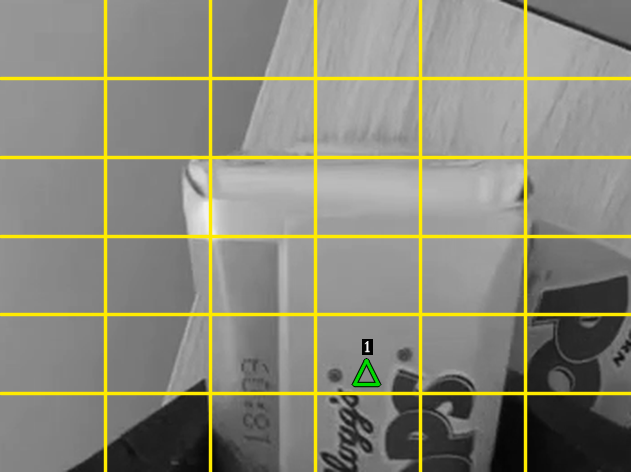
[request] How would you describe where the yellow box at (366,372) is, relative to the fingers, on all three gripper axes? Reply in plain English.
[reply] It needs 0.5 cm left, 2.2 cm up and 3.1 cm back.
